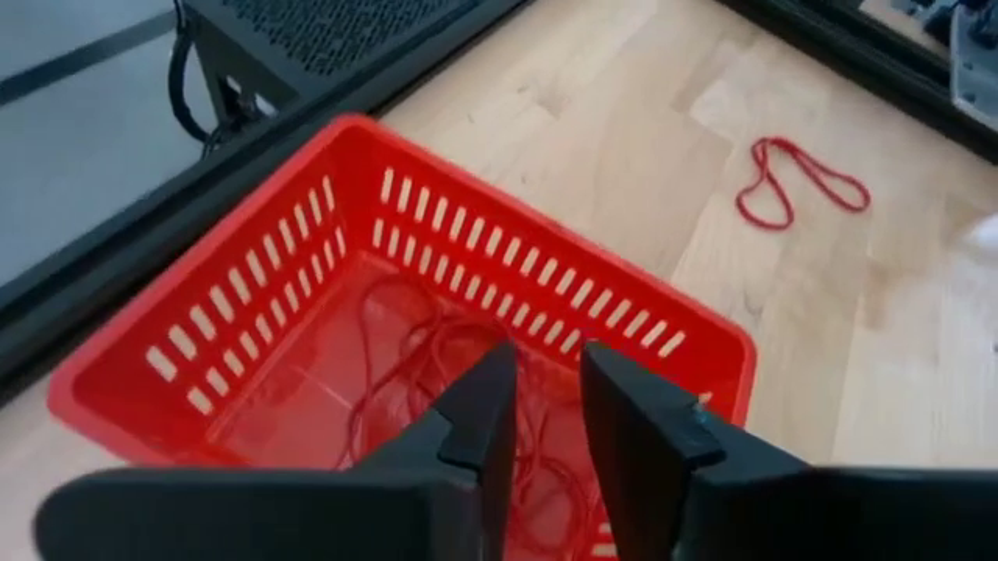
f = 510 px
From the fingertips, how would one move along the gripper's axes to arrive at the red basket near column 203, row 374? (in cm) Roughly is fine.
Answer:
left by 10 cm, down by 2 cm and forward by 3 cm
